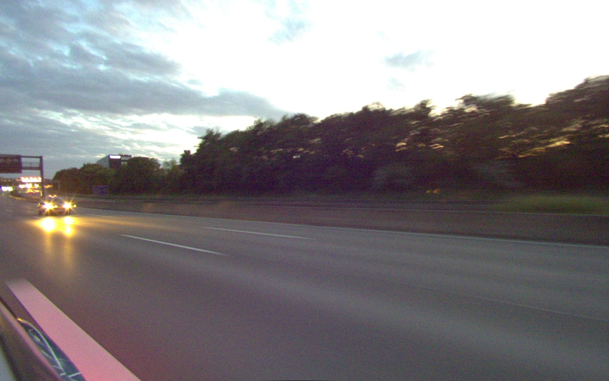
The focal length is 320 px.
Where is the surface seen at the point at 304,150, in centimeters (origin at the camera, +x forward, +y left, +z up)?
(5818, -92, 697)

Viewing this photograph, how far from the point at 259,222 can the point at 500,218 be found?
11.5 meters

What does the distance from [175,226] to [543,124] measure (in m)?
36.1

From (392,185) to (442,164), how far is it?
20.6ft

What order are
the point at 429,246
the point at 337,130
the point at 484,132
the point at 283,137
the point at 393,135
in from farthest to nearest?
the point at 283,137
the point at 337,130
the point at 393,135
the point at 484,132
the point at 429,246

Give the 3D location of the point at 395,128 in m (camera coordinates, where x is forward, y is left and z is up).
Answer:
(43.41, -13.17, 8.17)

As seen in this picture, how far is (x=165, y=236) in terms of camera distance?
11.8 m

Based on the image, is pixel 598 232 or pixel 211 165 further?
pixel 211 165

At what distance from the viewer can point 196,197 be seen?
67489 millimetres

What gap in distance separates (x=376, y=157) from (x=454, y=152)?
30.8 ft

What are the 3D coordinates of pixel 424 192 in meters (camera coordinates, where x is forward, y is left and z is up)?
(36.61, -14.47, -0.37)

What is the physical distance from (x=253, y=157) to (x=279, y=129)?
12088 millimetres

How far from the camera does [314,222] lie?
1579cm

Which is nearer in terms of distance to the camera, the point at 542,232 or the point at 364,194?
the point at 542,232

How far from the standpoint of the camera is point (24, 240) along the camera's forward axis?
35.9 feet

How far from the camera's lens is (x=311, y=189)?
48719 mm

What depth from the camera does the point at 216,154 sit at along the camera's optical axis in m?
69.6

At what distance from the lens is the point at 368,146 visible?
1796 inches

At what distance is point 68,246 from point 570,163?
1461 inches

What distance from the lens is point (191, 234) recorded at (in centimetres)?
1205

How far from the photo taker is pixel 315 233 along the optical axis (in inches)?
478

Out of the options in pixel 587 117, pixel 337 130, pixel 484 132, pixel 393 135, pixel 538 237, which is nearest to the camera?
pixel 538 237
